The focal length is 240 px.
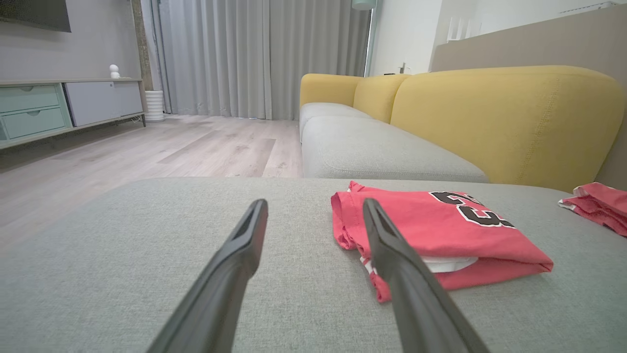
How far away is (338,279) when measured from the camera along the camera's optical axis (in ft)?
0.77

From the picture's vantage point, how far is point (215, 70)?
11.217ft

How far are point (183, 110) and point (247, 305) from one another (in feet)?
13.43

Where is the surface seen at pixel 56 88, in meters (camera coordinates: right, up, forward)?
(-1.769, 0.680, 1.542)

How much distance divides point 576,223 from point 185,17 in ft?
13.94

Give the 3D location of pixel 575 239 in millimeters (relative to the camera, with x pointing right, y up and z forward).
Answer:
(372, -76, 319)

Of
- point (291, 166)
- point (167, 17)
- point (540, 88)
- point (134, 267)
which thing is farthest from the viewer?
point (167, 17)

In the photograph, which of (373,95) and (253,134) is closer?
(373,95)

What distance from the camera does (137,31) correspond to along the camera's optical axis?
2597mm

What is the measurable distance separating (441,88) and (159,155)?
183.4 cm

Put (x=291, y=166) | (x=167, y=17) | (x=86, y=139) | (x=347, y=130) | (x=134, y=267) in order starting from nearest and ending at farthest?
(x=134, y=267) < (x=347, y=130) < (x=291, y=166) < (x=86, y=139) < (x=167, y=17)

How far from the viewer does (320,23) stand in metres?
3.28

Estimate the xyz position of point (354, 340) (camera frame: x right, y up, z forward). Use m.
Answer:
(0.032, -0.120, 0.185)

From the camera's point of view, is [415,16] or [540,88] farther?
[415,16]

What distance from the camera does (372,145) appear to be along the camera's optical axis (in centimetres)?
83.7

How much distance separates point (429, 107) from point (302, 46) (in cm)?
279.6

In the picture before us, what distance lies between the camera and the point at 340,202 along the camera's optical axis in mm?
299

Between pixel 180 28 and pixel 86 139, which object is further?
pixel 180 28

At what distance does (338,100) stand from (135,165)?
2131 mm

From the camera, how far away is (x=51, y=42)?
1782mm

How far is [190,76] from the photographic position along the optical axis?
11.266ft

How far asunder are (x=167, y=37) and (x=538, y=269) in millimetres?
4325

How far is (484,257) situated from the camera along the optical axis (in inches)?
9.97
